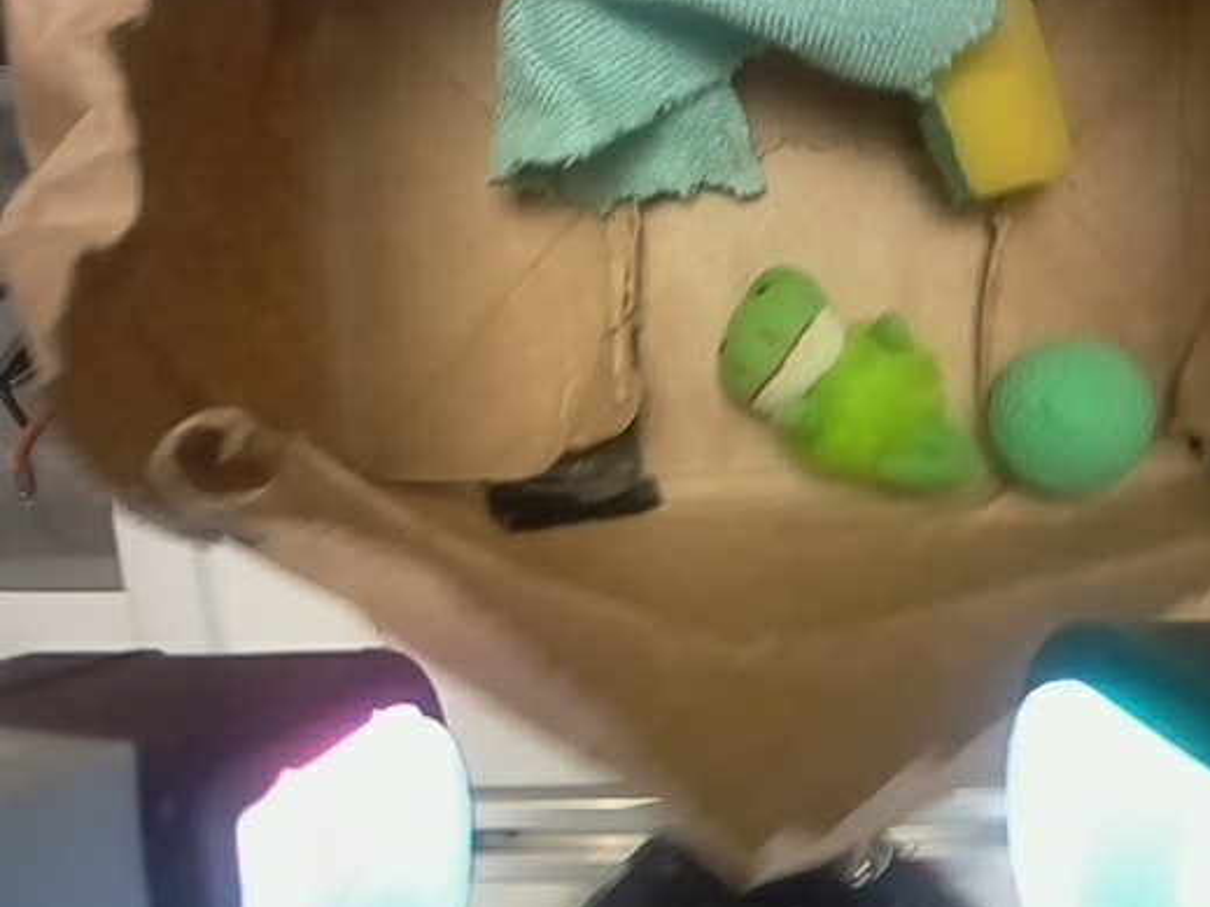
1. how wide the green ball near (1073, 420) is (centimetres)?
Just about 4.4 centimetres.
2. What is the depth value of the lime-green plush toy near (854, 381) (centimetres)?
Looks like 21.1 centimetres.
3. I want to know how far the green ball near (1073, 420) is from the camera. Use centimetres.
About 20.3 centimetres.
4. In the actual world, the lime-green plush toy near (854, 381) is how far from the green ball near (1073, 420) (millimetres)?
Close to 59 millimetres.
